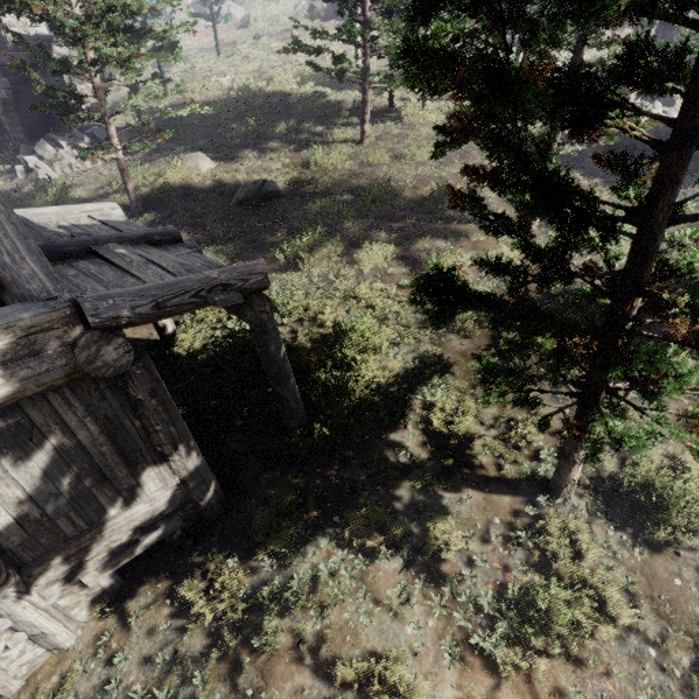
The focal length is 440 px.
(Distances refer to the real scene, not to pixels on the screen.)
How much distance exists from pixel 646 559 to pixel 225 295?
7220 millimetres

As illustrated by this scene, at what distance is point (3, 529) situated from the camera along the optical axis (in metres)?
4.97

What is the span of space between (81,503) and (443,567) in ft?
16.3

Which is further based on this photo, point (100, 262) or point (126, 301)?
point (100, 262)

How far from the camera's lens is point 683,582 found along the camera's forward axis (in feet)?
19.0

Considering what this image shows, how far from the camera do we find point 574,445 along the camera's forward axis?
20.8 ft

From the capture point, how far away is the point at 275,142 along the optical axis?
2196cm

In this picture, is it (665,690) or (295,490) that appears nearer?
(665,690)

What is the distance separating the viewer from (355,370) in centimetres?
942

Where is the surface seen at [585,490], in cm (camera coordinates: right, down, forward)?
(405, 243, 706)

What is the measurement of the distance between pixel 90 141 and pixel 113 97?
13.0 metres

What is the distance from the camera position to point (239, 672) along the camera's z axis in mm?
5359

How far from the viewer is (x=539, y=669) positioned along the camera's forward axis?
5.11 m

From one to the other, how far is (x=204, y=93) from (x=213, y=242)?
20.1 meters

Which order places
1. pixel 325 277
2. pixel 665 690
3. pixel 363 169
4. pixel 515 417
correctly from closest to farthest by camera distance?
pixel 665 690 → pixel 515 417 → pixel 325 277 → pixel 363 169

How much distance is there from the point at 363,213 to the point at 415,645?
529 inches

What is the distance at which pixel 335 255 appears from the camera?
13.7 m

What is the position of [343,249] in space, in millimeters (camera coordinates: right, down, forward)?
(-132, -3055, 13874)

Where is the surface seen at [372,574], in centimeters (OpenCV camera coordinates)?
(34, 327, 610)

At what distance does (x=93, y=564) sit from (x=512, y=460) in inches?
265

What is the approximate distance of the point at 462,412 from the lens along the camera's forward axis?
335 inches

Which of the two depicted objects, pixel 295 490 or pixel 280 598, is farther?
pixel 295 490

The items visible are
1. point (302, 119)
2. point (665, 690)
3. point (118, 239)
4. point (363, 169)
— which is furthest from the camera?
point (302, 119)
